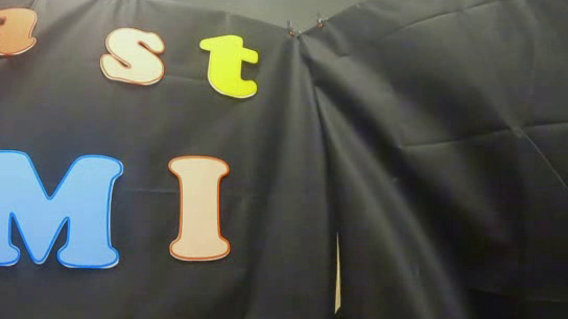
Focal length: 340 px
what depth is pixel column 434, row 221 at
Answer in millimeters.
approx. 705 mm
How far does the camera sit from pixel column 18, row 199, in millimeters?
approx. 548 mm
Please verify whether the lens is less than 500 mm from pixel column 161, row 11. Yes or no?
no
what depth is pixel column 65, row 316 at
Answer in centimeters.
approx. 51.3 cm
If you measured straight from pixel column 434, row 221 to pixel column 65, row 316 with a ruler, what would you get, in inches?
approx. 33.5 in
